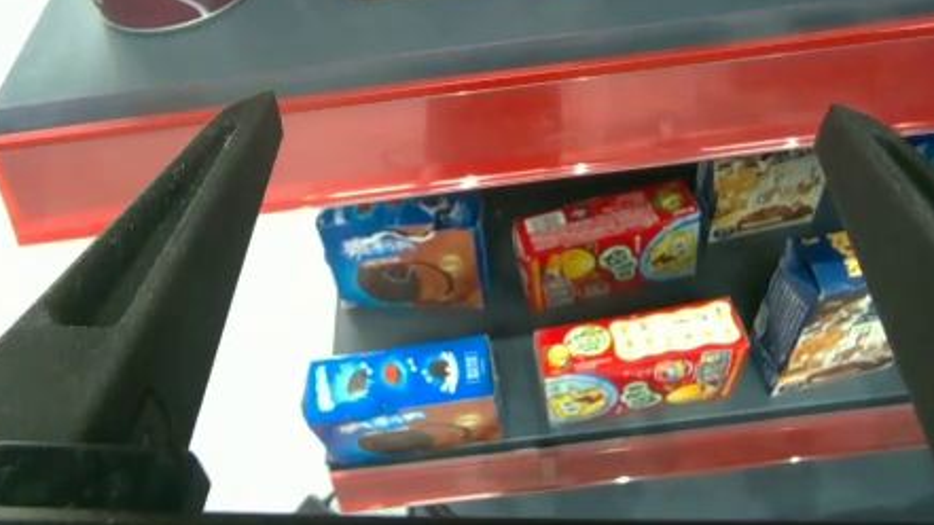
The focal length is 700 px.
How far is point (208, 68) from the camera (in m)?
0.231
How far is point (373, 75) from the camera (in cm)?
22.8
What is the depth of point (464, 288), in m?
0.559
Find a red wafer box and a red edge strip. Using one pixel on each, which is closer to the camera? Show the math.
Red wafer box: at (636, 363), depth ~ 46.1 cm
Red edge strip: at (867, 430), depth ~ 51.8 cm
Comparison: 46.1 < 51.8
Answer: red wafer box
